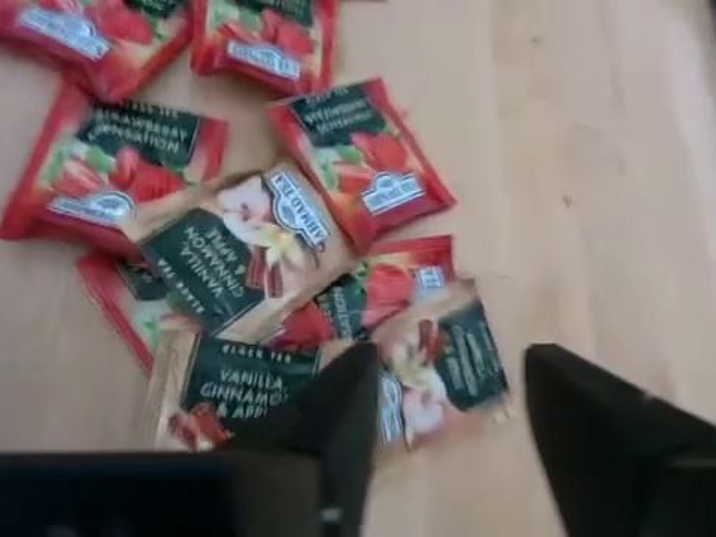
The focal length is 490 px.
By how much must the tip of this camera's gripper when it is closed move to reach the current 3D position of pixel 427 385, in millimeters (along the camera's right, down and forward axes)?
(8, 31, 95)

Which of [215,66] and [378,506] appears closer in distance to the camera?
[378,506]

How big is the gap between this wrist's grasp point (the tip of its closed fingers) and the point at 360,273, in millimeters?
103

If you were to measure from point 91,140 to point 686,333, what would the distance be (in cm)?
30.3

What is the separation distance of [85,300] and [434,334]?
135 mm

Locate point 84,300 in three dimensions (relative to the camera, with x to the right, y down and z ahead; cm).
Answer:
(-9.7, 1.1, 18.2)

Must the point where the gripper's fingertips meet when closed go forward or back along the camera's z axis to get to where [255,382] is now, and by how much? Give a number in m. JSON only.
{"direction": "forward", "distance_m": 0.072}

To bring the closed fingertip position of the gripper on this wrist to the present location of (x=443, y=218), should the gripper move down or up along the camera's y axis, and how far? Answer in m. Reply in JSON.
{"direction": "up", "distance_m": 0.043}

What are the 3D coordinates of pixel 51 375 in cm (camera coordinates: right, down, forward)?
(-10.3, 3.6, 17.2)

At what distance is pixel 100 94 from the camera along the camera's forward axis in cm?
19.9

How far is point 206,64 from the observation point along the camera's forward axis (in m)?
0.21

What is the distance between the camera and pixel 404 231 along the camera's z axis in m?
0.22

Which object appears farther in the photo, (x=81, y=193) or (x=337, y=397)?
(x=81, y=193)

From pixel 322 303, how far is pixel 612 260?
16.3 cm

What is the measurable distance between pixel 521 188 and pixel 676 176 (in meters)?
0.12

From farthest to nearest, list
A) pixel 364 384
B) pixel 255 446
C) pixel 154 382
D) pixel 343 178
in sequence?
1. pixel 343 178
2. pixel 154 382
3. pixel 364 384
4. pixel 255 446

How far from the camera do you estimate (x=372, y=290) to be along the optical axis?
0.20m

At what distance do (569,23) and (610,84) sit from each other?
49 millimetres

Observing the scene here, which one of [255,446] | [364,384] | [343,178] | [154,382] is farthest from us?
[343,178]

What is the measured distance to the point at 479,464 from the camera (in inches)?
7.86

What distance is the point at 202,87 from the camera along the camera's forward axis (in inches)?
8.63

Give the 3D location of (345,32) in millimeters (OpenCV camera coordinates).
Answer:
(-6, -122, 249)

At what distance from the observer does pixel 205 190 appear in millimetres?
204

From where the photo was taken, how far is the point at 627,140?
0.929 feet

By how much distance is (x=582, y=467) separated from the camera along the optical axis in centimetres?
7.4

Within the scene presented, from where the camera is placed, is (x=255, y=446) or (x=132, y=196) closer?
(x=255, y=446)

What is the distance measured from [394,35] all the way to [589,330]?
0.19 meters
